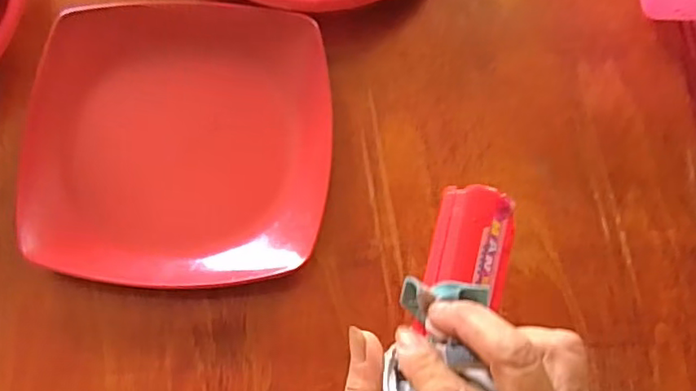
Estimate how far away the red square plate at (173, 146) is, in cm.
42.4
